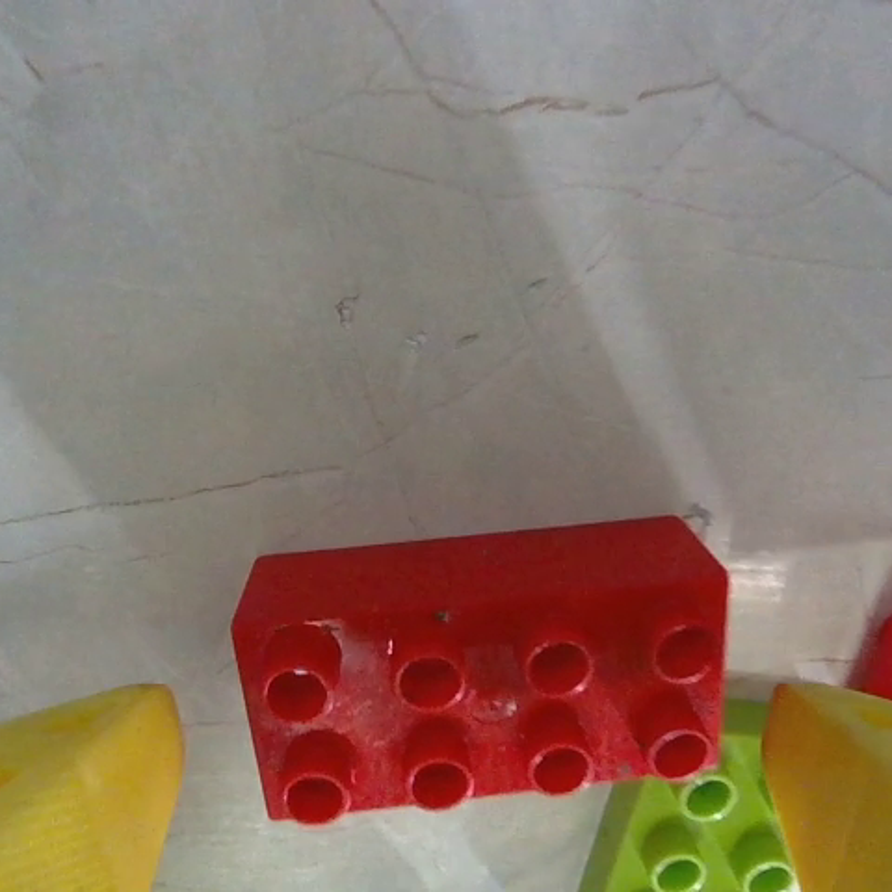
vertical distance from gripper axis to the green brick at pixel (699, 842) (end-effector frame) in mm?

down: 37

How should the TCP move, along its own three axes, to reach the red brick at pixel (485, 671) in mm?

right: 2; up: 5; forward: 4

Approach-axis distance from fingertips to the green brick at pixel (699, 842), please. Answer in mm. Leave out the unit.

10

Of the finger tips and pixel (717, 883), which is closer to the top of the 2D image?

the finger tips

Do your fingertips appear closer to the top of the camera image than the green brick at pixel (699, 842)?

yes

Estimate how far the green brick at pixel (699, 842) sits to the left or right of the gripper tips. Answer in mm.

right: 37

